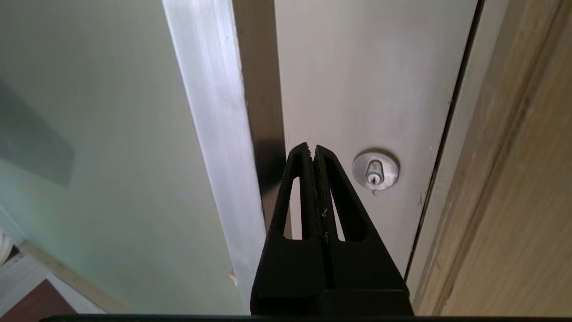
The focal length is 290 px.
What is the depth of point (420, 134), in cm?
28.4
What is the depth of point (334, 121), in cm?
31.1
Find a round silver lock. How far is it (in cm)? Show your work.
Pixel: (376, 166)
Edges: (352, 169), (398, 169)
Size in the image = 398 − 352 = 46 px
True size ≈ 4.8 cm
Distance = focal length × true size / size in the image = 290 × 4.8 / 46 = 30.3 cm
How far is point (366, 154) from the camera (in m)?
0.31
